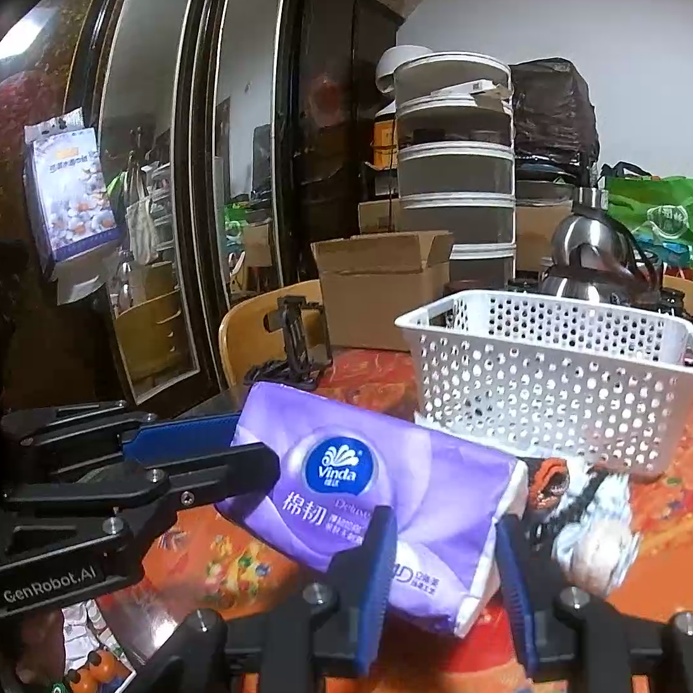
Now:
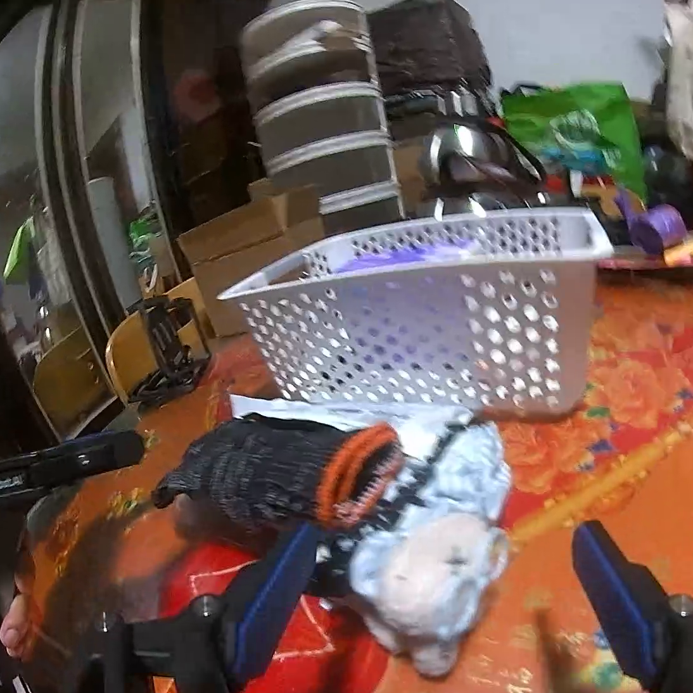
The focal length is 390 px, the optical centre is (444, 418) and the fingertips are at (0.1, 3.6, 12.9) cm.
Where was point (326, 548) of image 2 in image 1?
[529, 531]
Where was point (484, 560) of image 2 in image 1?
[632, 552]
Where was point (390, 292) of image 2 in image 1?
[537, 360]
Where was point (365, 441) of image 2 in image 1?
[548, 468]
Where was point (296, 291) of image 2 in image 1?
[463, 338]
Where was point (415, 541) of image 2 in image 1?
[603, 531]
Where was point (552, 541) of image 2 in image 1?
[643, 561]
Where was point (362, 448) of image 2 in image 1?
[547, 473]
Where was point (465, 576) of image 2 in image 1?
[624, 558]
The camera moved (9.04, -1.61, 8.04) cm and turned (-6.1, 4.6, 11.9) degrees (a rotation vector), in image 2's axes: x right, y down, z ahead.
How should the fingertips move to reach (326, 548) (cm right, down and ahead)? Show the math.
In image 1: (529, 531)
Lens distortion: too large to triangulate
Estimated depth ≈ 13.8 cm
Right of the camera ≈ -4.5 cm
Down from the camera ≈ 4.9 cm
From the fingertips = (right, down, depth) - fingertips = (-4.5, 4.9, 13.8) - (0.1, 3.6, 12.9) = (-4.6, 1.3, 0.9) cm
Between the fingers? maybe
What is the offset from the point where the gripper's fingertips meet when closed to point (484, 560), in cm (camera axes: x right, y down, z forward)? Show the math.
In image 1: (632, 552)
Lens distortion: too large to triangulate
Estimated depth ≈ 13.2 cm
Right of the camera ≈ 1.4 cm
Down from the camera ≈ 5.1 cm
From the fingertips = (right, down, depth) - fingertips = (1.4, 5.1, 13.2) - (0.1, 3.6, 12.9) = (1.3, 1.5, 0.3) cm
Between the fingers? maybe
